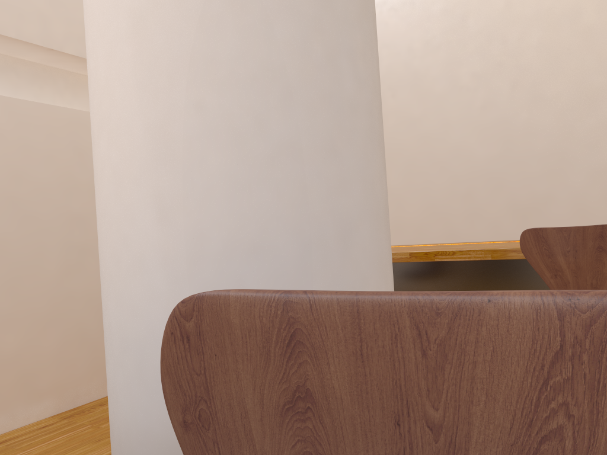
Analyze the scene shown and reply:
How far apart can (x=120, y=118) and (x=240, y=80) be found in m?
0.16

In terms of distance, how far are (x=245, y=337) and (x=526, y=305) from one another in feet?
0.67

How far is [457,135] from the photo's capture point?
189 inches

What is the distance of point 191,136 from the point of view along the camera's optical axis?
59 cm

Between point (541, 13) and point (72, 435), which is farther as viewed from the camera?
point (541, 13)

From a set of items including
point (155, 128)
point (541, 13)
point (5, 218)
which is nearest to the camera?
point (155, 128)

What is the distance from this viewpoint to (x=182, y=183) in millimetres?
597

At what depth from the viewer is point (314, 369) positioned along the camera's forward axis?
377mm

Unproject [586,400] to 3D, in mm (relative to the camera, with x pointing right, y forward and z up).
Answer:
(152, 282, -93)

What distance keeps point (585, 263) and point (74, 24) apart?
2449 millimetres

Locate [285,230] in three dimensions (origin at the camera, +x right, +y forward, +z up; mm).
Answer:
(-21, 600, -4)

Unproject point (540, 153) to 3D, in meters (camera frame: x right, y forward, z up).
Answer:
(2.01, 4.44, 0.63)

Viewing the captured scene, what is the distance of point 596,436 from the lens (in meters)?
0.28

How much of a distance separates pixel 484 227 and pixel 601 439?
4657 millimetres

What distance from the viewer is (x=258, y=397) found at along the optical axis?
0.40 m

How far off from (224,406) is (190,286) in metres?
0.21

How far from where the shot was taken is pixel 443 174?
488 centimetres

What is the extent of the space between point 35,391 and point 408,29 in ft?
14.3

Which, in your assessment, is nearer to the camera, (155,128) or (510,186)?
(155,128)

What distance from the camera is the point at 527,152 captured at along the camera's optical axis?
450cm

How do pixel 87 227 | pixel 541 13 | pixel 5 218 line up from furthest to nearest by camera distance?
pixel 541 13 > pixel 87 227 > pixel 5 218

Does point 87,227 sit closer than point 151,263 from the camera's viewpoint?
No

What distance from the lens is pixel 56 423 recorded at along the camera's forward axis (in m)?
2.19
